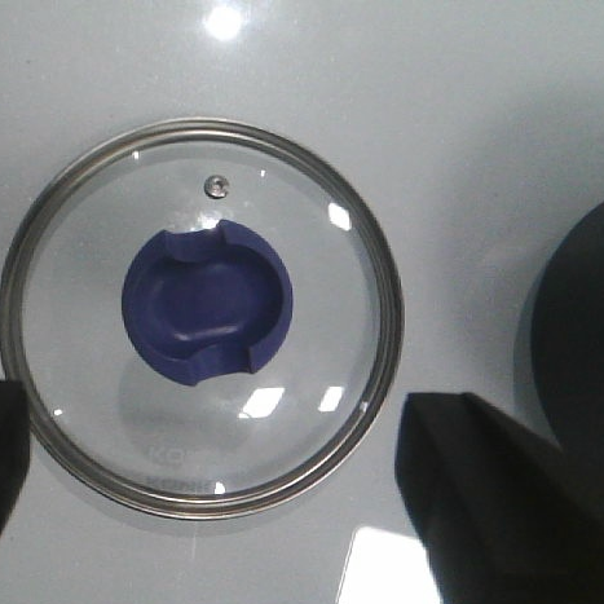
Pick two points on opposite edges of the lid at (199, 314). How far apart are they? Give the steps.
True span ≈ 17.5 cm
Endpoints: (115, 138), (287, 498)
Apparent span = sqrt((287 - 115)^2 + (498 - 138)^2) = 399 px
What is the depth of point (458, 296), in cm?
29.0
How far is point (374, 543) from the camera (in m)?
0.277
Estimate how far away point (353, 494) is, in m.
0.278
